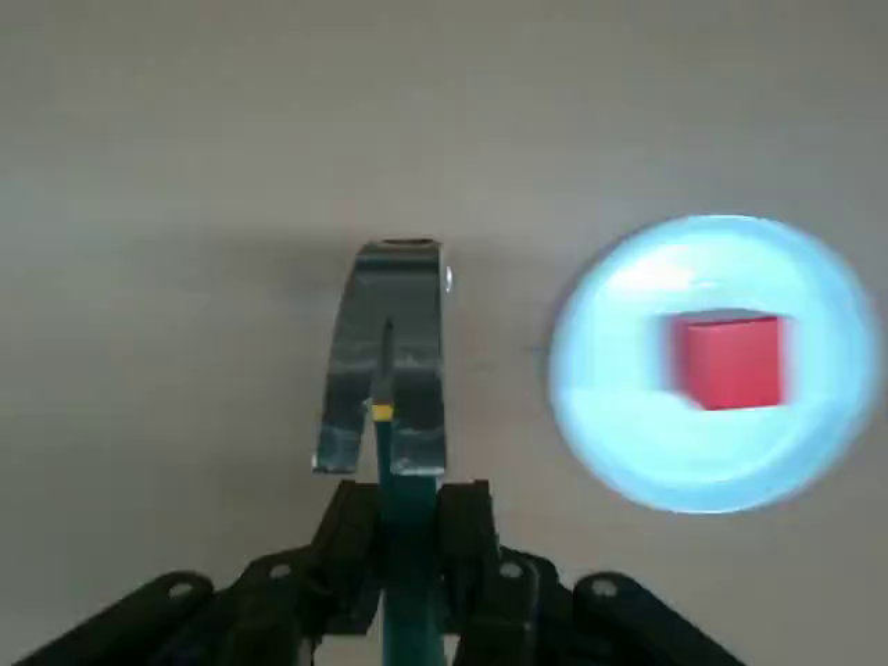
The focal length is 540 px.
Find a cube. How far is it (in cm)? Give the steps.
Pixel: (730, 360)
Endpoints: (726, 316), (730, 409)
Span in the image = √((730 − 726)² + (409 − 316)²) = 93 px
Physical span ≈ 5.0 cm
Distance = focal length × physical span ÷ span in the image = 540 × 5.0 ÷ 93 = 29.0 cm
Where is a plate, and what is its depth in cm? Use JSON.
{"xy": [625, 444], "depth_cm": 34.2}
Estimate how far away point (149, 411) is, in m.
0.36
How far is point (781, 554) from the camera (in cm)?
35.3
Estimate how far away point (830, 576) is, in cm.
35.3
